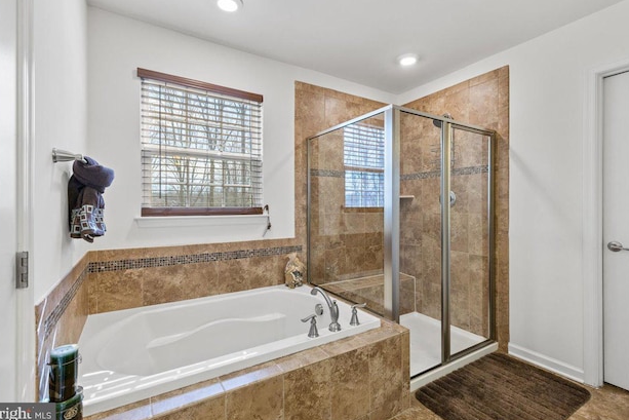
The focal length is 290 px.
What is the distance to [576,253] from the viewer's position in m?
2.02

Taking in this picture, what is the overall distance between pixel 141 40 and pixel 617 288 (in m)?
3.63

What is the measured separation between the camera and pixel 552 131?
2.11 meters

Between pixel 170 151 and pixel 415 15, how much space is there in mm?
1972

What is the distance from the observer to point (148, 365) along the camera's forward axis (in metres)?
1.81

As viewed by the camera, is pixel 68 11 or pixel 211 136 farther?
pixel 211 136

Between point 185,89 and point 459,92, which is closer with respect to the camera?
point 185,89

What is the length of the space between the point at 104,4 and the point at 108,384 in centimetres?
223

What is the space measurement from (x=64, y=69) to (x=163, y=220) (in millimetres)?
1092

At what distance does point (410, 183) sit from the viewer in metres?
2.21

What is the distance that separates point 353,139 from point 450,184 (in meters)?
0.85

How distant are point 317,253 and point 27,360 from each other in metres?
2.07

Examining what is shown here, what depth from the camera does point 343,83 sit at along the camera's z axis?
9.77ft

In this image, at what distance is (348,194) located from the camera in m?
2.48

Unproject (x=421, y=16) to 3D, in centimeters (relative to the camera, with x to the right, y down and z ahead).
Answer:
(73, -132, 199)

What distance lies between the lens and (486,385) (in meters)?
1.97

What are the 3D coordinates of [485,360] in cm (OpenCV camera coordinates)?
(133, 117, 228)

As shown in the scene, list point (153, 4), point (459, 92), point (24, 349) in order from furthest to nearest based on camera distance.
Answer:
point (459, 92) → point (153, 4) → point (24, 349)

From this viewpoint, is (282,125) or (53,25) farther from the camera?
(282,125)

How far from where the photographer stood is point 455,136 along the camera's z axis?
2289 mm

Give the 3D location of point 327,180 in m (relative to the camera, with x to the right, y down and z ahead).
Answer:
(0.12, -0.27, 2.64)

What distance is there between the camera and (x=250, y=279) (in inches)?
97.0

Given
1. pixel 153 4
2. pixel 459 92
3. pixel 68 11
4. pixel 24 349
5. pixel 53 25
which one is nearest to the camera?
pixel 24 349
